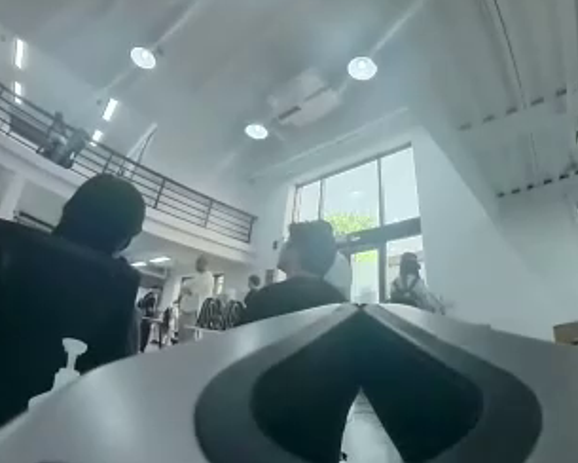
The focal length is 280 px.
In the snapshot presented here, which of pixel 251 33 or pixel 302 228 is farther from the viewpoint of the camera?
pixel 251 33

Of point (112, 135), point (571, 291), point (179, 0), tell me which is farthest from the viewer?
point (112, 135)

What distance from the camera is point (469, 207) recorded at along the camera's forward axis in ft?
12.763

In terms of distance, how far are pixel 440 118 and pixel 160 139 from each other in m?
6.299

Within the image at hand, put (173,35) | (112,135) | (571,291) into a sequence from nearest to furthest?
(571,291)
(173,35)
(112,135)

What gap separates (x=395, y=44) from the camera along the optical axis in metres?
1.436

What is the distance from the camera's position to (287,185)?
7214mm

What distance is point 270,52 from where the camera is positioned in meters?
4.782

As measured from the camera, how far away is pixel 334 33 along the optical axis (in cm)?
412.7

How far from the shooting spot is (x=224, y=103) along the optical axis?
6228 mm

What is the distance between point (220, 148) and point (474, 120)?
614.0 cm

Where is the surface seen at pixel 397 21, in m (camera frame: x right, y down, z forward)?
(0.612, -1.275, 1.342)

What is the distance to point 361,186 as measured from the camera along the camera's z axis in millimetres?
6014

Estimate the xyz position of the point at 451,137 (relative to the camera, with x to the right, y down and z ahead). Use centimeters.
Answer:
(146.3, -81.9, 219.1)

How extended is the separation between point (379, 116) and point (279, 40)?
246.3 cm

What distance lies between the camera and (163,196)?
610.3 centimetres

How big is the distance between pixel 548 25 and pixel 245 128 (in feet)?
20.722

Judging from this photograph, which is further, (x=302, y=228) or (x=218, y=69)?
(x=218, y=69)

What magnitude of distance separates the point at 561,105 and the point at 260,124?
5746 mm

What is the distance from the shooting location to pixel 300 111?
18.283 ft

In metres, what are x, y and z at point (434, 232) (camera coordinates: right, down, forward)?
(2.334, 0.094, 4.261)

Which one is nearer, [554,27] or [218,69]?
[554,27]

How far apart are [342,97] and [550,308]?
17.469ft
